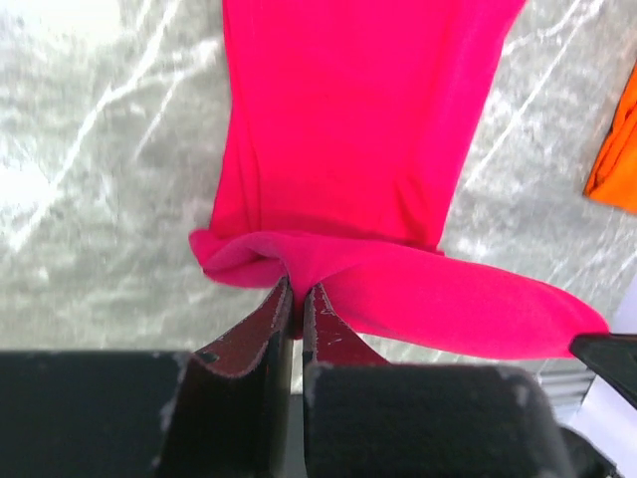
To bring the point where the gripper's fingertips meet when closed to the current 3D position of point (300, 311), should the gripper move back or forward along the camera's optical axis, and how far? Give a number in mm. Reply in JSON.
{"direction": "back", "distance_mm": 42}

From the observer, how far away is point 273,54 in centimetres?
24.5

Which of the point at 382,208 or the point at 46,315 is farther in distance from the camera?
the point at 382,208

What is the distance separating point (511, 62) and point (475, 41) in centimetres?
7.1

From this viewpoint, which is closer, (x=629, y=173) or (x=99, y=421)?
(x=99, y=421)

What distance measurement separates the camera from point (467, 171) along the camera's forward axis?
1.225 ft

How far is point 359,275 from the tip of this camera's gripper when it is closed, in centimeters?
2.7

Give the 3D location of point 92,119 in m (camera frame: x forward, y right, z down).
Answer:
(0.225, -0.131, -0.071)

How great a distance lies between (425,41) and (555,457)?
1.023ft

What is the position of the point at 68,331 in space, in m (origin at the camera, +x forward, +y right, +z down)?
(0.260, -0.168, 0.060)

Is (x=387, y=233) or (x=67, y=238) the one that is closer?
(x=67, y=238)

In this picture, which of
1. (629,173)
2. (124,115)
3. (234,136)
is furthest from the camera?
(629,173)

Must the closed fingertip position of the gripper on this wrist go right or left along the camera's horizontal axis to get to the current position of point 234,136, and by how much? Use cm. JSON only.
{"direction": "left", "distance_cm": 4.9}

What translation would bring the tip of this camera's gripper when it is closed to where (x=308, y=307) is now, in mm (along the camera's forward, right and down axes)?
(-38, 3, 1)

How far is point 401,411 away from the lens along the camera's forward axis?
3.1 cm

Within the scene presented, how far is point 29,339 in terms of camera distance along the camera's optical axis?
0.251 metres

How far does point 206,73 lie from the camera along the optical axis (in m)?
0.244

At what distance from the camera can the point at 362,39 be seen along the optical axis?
0.265m

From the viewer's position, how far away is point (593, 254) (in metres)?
0.538

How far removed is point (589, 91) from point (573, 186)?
0.108m

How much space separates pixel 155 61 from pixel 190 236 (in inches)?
4.44

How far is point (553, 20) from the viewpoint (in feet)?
1.169

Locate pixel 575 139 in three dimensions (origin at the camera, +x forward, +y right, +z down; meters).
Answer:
(0.432, 0.290, -0.114)

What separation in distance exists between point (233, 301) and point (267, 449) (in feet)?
0.811

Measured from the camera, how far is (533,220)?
0.448 meters

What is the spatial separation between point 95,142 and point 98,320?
120 mm

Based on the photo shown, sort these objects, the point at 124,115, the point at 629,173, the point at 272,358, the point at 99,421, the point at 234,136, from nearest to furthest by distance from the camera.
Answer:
1. the point at 99,421
2. the point at 272,358
3. the point at 124,115
4. the point at 234,136
5. the point at 629,173
